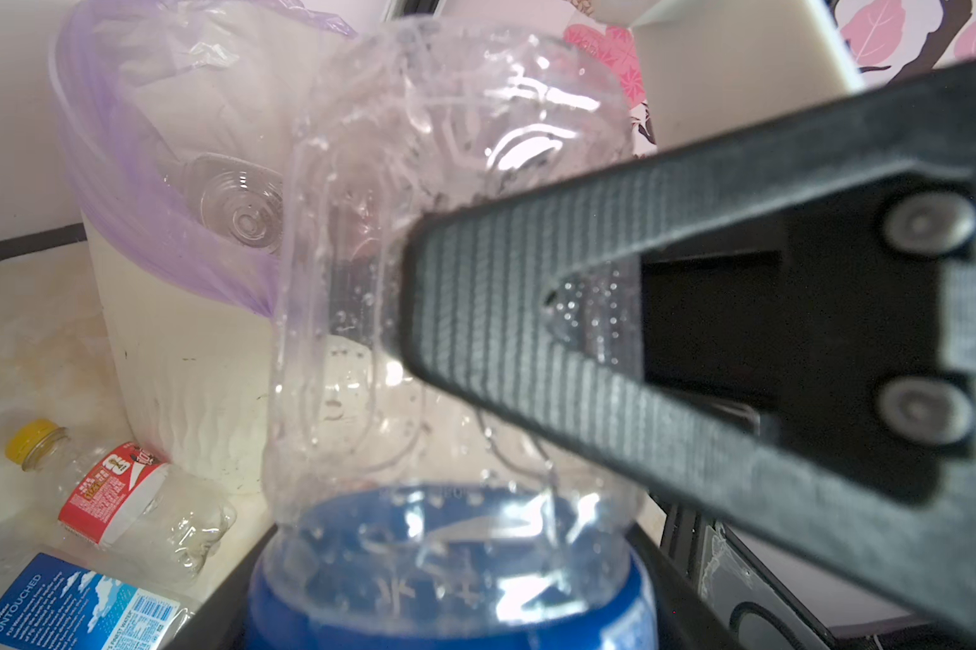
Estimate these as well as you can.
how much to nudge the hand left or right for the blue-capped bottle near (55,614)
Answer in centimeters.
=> Approximately 22.7cm to the left.
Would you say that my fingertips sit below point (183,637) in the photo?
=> No.
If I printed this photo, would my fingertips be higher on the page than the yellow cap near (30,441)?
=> No.
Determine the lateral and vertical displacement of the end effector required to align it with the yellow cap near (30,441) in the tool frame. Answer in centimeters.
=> The gripper should go 29.3cm to the left and 13.6cm down.
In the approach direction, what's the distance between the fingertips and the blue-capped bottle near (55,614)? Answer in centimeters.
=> It's 8.4cm.
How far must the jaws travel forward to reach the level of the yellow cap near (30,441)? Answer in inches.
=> I'd say 6.5in.
